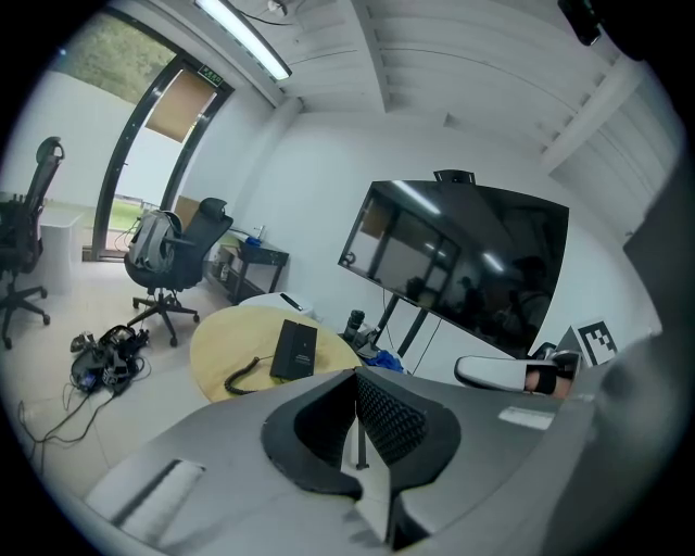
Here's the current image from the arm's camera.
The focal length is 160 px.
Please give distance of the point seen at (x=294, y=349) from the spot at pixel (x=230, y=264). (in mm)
1911

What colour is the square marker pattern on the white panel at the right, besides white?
Black

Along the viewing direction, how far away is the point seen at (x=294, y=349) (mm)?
427

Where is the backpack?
The grey backpack is on an office chair near the glass door.

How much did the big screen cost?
Can't tell from the photo.

